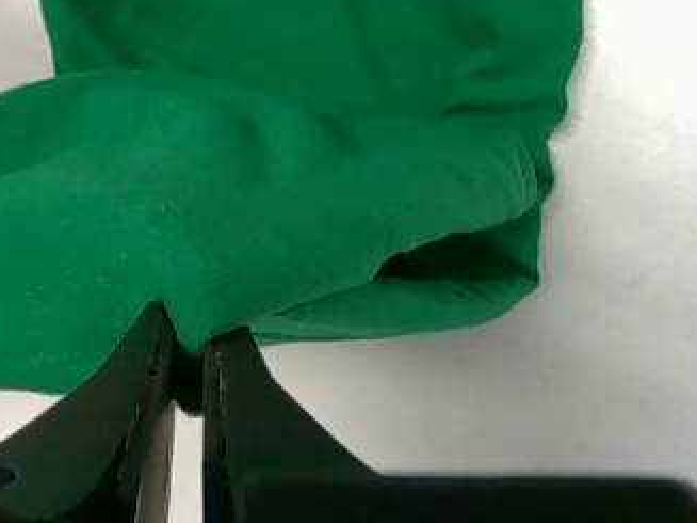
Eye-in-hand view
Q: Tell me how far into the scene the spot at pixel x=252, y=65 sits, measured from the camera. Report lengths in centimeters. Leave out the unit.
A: 32.4
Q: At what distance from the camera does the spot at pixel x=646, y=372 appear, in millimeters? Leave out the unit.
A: 313
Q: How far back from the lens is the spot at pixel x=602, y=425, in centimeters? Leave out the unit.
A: 32.2
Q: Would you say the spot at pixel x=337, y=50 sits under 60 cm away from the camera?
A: yes
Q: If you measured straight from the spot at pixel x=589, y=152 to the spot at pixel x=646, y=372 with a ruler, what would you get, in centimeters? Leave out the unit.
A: 8.1
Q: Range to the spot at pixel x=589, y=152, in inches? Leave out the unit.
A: 11.8
